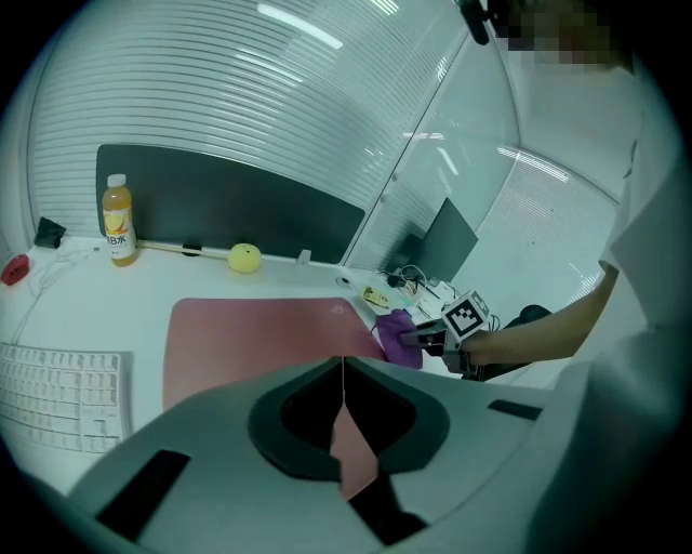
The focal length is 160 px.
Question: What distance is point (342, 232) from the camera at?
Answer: It's roughly 22 inches from the lens.

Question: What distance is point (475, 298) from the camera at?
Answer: It's roughly 10 inches from the lens.

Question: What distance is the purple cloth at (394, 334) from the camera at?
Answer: It's roughly 15 inches from the lens.

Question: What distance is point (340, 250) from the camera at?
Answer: It's roughly 24 inches from the lens.

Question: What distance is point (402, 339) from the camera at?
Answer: It's roughly 14 inches from the lens.

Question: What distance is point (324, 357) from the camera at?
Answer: It's roughly 12 inches from the lens.

